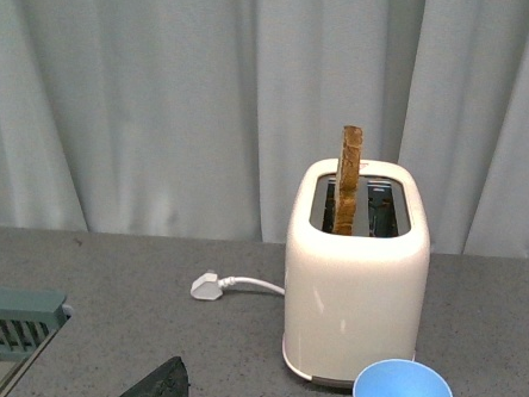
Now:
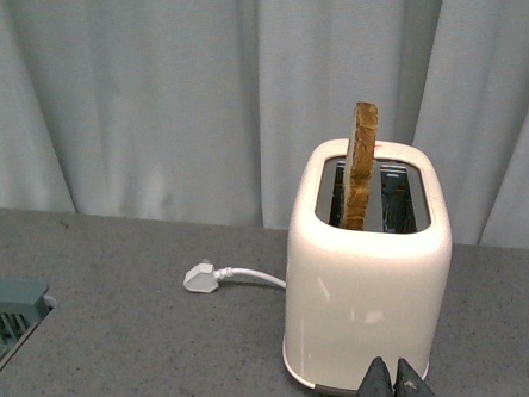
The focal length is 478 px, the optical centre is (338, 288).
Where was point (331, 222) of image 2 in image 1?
[324, 229]
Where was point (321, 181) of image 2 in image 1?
[314, 196]
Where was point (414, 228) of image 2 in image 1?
[396, 233]
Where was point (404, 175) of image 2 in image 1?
[388, 189]
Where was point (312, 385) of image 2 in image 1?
[309, 377]
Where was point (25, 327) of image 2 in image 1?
[45, 334]
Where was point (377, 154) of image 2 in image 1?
[363, 171]
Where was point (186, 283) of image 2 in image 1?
[193, 291]
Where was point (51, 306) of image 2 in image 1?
[69, 315]
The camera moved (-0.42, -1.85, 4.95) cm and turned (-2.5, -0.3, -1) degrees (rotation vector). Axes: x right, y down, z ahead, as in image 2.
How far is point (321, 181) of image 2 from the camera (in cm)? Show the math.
In image 1: (314, 196)
Lens distortion: small
With the camera's turn undone = (314, 196) rotated by (2.5, 0.3, 1) degrees = (318, 174)
Disparity in y = 174 - 181 = -7 px, too small to triangulate
Depth: about 41.4 cm
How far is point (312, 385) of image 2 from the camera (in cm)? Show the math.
In image 1: (309, 377)
Lens distortion: small
With the camera's turn undone = (309, 377) rotated by (2.5, 0.3, 1) degrees = (310, 355)
Disparity in y = 355 - 385 = -30 px
Pixels from centre = 355 - 288 = 67 px
Depth = (focal length * move down - pixels from centre * move ahead) / disparity = (478 * (-1.85) - 67 * 4.95) / (-30) = (-884.3 - 331.65) / (-30) = -1215.95 / (-30) = 40.5 cm
